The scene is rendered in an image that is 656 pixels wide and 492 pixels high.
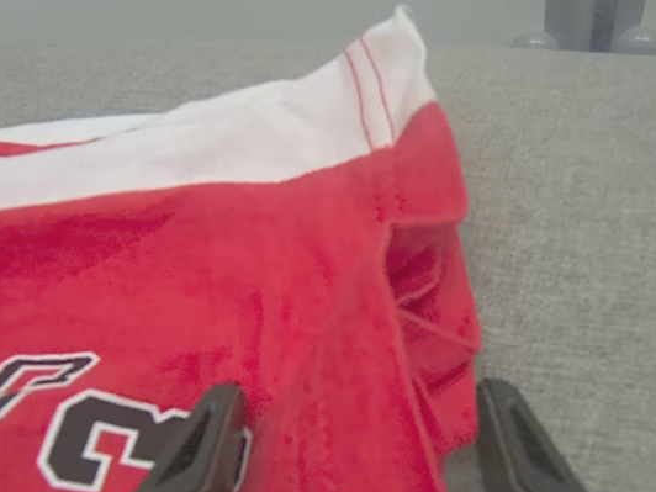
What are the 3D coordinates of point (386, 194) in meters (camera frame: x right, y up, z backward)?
(0.011, 0.010, -0.121)

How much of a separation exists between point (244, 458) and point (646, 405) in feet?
0.211

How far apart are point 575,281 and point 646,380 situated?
0.081ft

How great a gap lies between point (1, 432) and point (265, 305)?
4.8 cm

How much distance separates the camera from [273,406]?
0.097m

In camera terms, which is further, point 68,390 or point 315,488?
point 68,390

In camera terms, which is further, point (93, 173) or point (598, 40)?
point (598, 40)

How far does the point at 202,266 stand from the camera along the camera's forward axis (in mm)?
124

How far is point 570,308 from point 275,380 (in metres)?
0.055

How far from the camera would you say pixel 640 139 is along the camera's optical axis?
0.481ft

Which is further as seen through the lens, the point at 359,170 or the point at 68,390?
the point at 359,170

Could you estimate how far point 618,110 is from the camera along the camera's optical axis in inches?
6.24

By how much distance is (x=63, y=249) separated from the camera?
0.130 meters

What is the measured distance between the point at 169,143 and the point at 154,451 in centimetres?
7.8

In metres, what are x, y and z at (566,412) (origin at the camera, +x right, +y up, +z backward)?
(0.038, -0.026, -0.093)

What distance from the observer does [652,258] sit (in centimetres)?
11.6

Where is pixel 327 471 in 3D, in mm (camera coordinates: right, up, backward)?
(0, -31, -80)

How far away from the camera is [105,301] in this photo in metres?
0.121

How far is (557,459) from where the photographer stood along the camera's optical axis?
8.1cm

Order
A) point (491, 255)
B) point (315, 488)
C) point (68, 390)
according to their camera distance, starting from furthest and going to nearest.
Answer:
1. point (491, 255)
2. point (68, 390)
3. point (315, 488)

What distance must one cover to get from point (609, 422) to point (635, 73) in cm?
11.8

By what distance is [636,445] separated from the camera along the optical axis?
0.087 meters

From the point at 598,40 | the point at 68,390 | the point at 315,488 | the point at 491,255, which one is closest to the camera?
the point at 315,488
